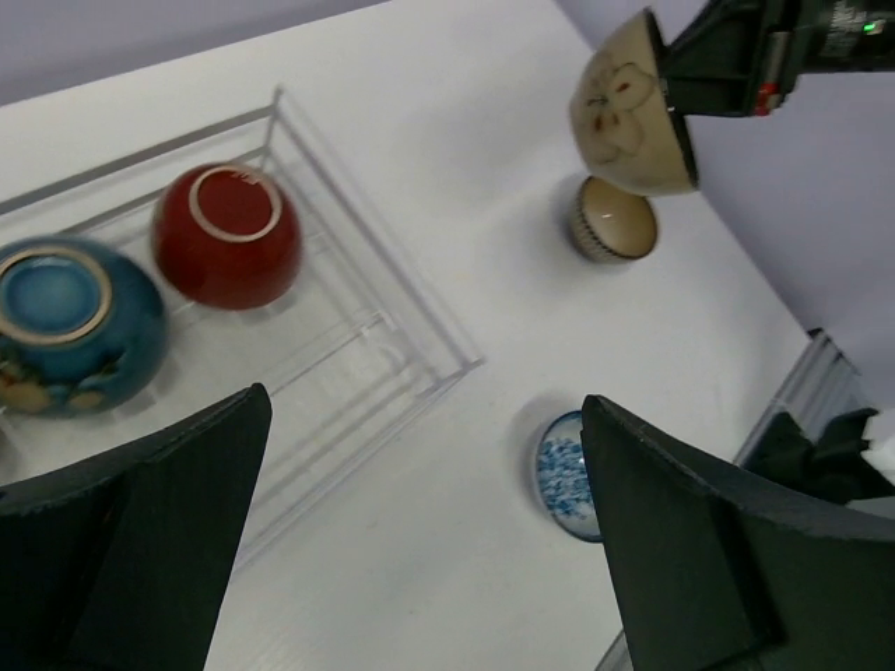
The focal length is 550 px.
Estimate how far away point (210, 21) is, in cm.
52.5
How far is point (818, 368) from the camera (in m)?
0.787
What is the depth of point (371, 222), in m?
0.548
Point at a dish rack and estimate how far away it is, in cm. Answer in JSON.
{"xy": [358, 348], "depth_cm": 50.6}
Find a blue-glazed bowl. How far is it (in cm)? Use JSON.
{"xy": [81, 313], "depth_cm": 31.9}
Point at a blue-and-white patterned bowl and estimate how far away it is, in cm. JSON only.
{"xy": [561, 474], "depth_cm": 53.9}
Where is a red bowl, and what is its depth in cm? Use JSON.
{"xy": [225, 224], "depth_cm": 37.7}
